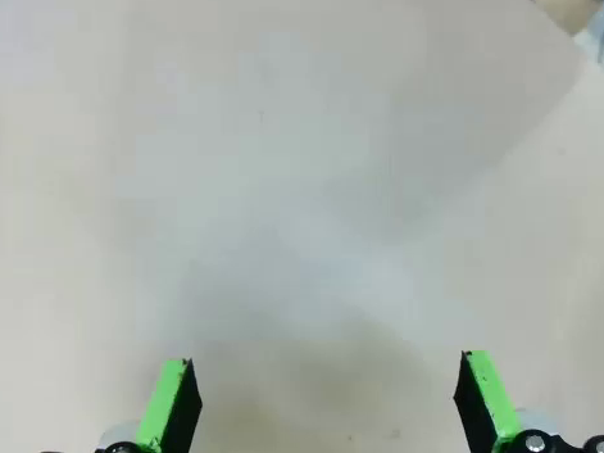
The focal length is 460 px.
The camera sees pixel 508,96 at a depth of 283 millimetres.
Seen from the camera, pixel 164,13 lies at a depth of 263 millimetres.
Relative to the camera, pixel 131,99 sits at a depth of 253 millimetres.
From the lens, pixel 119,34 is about 258 millimetres away.
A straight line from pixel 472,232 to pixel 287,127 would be 124 millimetres long.
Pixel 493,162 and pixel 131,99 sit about 221 millimetres from each other.
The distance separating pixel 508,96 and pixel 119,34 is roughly 252 millimetres.
